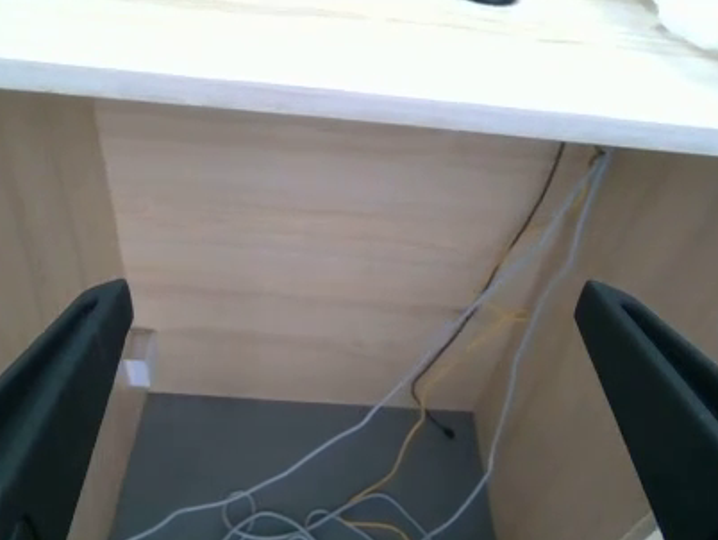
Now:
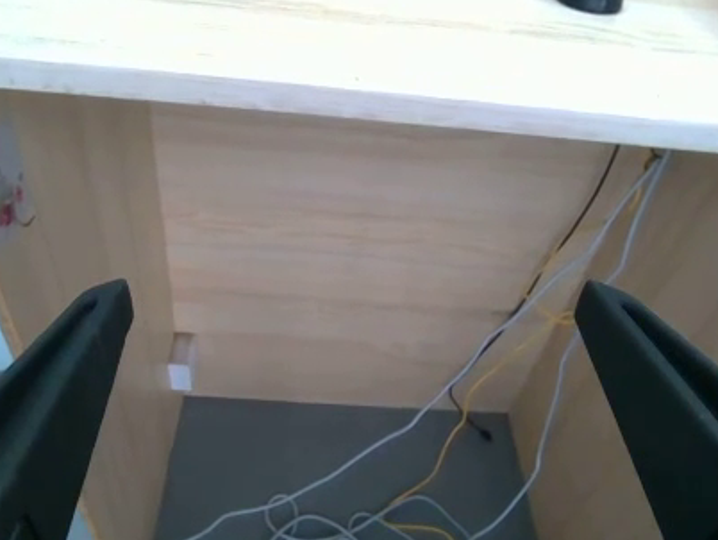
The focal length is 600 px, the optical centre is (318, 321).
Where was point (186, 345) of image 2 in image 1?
[145, 342]
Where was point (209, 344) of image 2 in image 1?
[168, 340]
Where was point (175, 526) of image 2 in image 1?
[131, 522]
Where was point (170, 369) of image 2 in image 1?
[128, 365]
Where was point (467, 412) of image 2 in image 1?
[425, 409]
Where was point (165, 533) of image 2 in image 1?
[120, 529]
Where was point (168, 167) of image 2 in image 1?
[116, 161]
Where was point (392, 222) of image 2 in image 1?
[343, 218]
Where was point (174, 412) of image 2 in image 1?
[135, 408]
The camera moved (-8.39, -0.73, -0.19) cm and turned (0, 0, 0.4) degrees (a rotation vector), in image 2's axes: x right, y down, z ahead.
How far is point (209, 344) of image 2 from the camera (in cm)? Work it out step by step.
In image 1: (168, 340)
Lens distortion: small
With the camera's turn undone = (168, 340) rotated by (0, 0, -0.4) degrees = (168, 341)
Parallax in x = 168 - 209 = -41 px
Pixels from centre = 168 - 318 = -150 px
Depth = (focal length * move right - pixels from centre * move ahead) / parallax = (600 * (-8.39) - (-150) * (-0.19)) / (-41) = (-5034 - 28.5) / (-41) = -5062.5 / (-41) = 123.5 cm
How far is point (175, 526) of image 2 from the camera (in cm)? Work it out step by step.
In image 1: (131, 522)
Lens distortion: small
With the camera's turn undone = (131, 522) rotated by (0, 0, -0.4) degrees = (132, 523)
Parallax in x = 132 - 175 = -43 px
Pixels from centre = 132 - 318 = -186 px
Depth = (focal length * move right - pixels from centre * move ahead) / parallax = (600 * (-8.39) - (-186) * (-0.19)) / (-43) = (-5034 - 35.34) / (-43) = -5069.34 / (-43) = 117.9 cm
